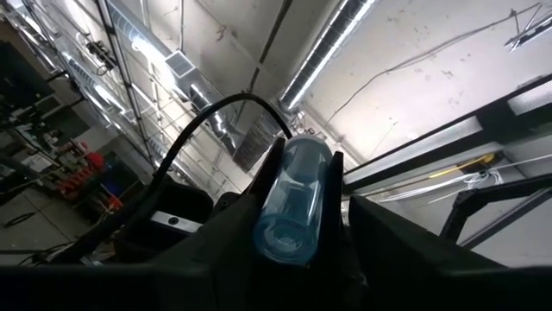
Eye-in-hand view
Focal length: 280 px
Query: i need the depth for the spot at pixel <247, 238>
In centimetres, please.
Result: That's 8.7 cm.
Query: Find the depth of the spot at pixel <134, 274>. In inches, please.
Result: I'd estimate 1.4 in.
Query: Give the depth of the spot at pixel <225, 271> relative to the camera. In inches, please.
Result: I'd estimate 2.6 in.
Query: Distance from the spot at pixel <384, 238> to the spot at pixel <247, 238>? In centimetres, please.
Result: About 4.0 cm.
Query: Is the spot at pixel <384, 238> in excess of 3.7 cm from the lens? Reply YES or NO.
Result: YES.
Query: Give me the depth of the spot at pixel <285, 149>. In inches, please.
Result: The spot at pixel <285, 149> sits about 5.3 in away.
